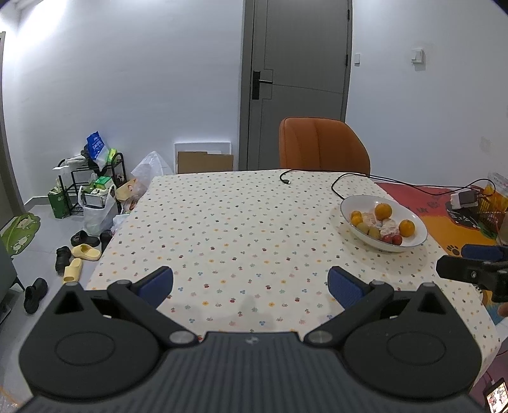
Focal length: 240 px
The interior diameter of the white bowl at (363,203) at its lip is 189 millimeters.
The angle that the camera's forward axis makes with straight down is 61°.
